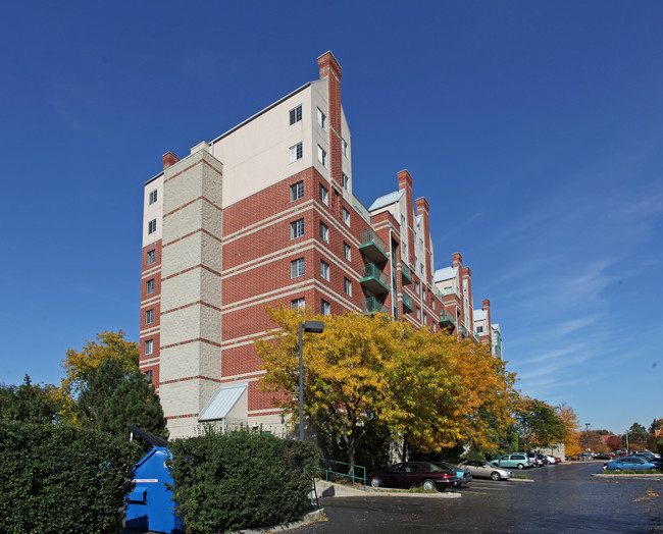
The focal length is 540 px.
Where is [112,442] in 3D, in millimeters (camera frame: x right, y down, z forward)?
(-4727, 3802, 11688)

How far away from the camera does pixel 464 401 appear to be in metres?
35.2

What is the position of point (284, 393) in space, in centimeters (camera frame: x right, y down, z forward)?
(-261, 699, 2977)

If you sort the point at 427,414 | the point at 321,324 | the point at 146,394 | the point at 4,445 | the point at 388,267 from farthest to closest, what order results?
the point at 388,267 → the point at 146,394 → the point at 427,414 → the point at 321,324 → the point at 4,445

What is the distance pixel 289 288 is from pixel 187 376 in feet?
29.0

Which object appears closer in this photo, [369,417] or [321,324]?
[321,324]

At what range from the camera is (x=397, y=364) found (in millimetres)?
25156

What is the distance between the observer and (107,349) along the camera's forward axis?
158 feet

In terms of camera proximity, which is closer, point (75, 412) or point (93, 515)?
point (93, 515)

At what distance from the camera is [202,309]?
35531mm

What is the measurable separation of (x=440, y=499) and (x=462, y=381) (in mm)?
12697

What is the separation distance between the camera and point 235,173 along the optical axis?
3922 centimetres

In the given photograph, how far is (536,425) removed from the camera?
69500 mm

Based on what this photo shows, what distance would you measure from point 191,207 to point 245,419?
15.4 metres

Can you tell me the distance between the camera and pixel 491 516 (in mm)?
16969

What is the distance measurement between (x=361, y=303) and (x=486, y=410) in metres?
12.2

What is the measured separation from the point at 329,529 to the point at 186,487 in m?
4.17

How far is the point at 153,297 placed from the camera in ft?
140

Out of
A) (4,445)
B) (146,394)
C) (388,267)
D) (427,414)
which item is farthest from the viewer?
(388,267)

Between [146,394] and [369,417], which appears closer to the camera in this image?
[369,417]

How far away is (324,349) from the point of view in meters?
25.6

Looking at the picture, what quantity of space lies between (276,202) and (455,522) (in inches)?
954

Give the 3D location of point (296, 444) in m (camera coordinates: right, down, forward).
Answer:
(-1.06, 5.38, 16.36)
